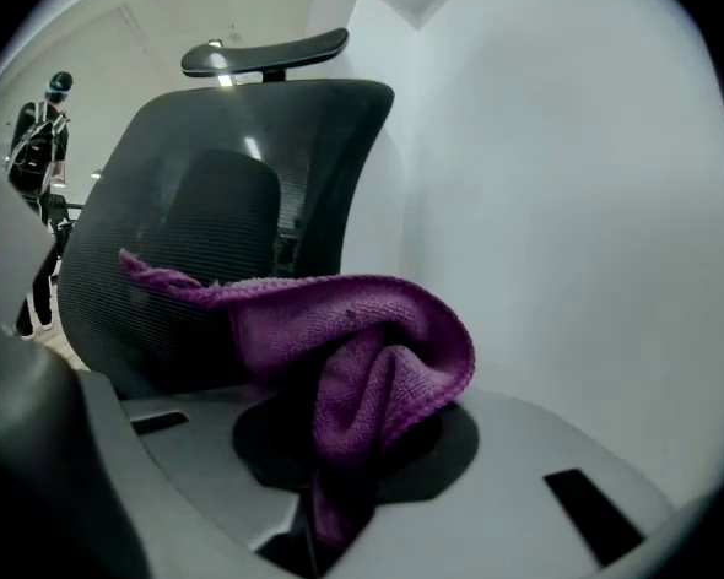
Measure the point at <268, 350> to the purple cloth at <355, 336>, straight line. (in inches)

1.6 in

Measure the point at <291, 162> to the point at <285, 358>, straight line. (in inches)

6.8 in

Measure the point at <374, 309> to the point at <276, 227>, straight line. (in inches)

4.7 in

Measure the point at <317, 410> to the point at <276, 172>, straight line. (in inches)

7.5 in

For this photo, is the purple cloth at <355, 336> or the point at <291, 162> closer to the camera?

The purple cloth at <355, 336>

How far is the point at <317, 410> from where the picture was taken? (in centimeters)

7.6 cm

